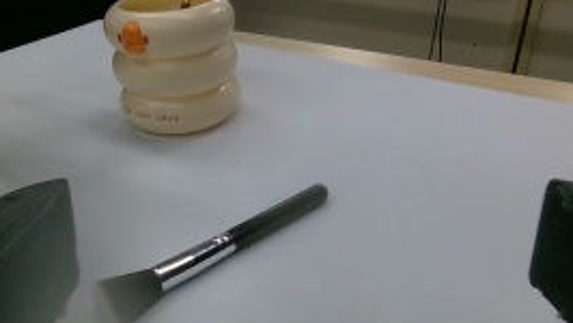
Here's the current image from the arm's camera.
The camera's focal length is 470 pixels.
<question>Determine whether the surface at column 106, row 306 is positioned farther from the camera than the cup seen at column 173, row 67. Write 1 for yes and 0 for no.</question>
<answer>0</answer>
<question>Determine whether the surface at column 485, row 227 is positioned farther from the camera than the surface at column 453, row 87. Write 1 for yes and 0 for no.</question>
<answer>0</answer>
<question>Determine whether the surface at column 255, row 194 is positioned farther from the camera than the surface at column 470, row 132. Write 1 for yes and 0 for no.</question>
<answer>0</answer>
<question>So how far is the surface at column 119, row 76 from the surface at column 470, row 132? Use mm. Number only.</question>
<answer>277</answer>
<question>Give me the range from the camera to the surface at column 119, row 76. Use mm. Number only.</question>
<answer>363</answer>
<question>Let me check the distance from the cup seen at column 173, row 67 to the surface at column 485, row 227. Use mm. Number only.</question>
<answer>236</answer>
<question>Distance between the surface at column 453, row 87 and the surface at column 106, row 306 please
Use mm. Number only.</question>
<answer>354</answer>
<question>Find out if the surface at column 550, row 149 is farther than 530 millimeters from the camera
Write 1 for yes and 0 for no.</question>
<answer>0</answer>
